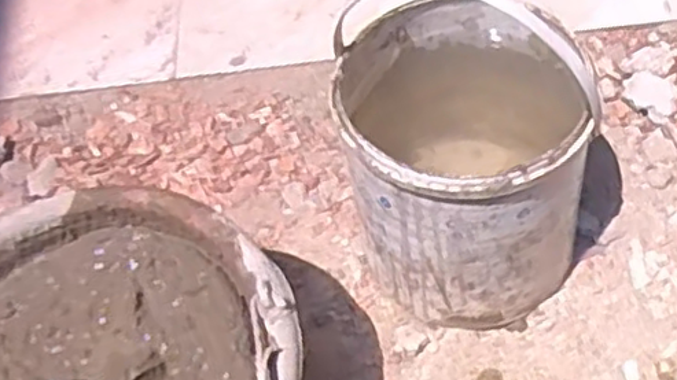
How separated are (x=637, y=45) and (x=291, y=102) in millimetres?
339

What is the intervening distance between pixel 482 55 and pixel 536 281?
176 mm

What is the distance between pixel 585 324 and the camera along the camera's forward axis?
0.648 metres

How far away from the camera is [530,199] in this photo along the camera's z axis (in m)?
0.528

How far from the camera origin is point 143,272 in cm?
57.4

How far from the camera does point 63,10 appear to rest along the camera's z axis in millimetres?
891

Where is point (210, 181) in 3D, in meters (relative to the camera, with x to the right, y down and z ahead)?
(-0.108, -0.009, 0.781)

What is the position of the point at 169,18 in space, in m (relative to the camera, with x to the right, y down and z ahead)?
(-0.162, -0.171, 0.866)

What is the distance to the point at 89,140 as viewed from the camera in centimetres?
82.7

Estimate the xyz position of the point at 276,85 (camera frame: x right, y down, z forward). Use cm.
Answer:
(-5.6, -10.1, 82.7)

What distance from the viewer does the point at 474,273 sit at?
1.927 feet

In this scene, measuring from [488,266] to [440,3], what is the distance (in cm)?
19.8

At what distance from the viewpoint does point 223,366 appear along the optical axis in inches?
21.25

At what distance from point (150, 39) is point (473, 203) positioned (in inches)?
18.09

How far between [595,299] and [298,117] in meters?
0.329

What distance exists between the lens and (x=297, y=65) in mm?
830

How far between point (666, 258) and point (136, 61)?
53.1 cm

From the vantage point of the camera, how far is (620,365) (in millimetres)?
620
